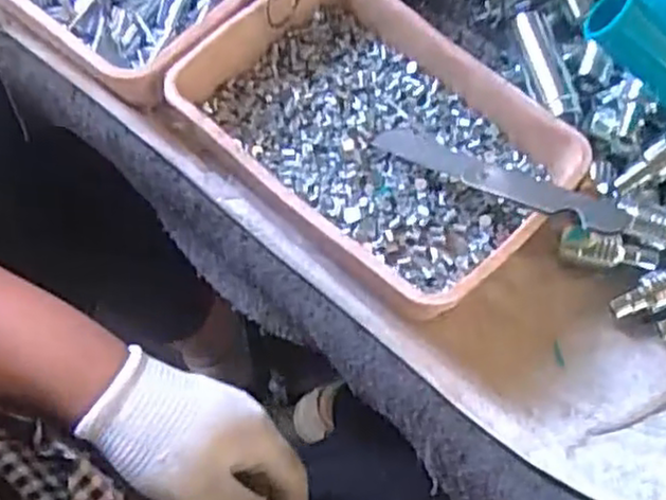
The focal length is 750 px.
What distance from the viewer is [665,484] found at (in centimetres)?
33.7

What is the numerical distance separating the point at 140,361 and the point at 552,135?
0.248m

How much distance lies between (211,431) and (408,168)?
0.585 feet

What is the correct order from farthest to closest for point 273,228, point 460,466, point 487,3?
point 487,3, point 273,228, point 460,466

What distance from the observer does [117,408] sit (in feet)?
1.177

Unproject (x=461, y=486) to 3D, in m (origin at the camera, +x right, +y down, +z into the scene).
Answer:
(0.066, 0.122, 0.375)

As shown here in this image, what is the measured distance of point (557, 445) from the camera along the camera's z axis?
36.1 cm

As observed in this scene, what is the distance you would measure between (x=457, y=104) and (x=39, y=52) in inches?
10.10

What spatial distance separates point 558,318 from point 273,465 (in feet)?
0.568

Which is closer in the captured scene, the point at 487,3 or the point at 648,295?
the point at 648,295

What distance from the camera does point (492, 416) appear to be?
369 millimetres

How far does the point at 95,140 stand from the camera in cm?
47.4

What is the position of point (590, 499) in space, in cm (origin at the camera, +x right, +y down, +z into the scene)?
(12.2, 11.8, 34.3)

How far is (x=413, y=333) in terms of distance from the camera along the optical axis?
0.390m

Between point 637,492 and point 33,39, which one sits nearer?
point 637,492

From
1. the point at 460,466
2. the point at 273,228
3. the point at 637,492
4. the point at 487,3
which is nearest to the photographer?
the point at 637,492

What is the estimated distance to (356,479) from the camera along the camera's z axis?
0.480 m

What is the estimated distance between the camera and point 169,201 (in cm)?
45.0

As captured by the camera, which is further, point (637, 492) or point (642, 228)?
point (642, 228)

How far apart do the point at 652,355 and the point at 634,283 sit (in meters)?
0.040

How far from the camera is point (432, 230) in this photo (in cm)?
41.4

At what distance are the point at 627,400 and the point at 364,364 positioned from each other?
13.7 centimetres

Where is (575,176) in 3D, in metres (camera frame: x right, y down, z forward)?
(0.127, -0.038, 0.389)
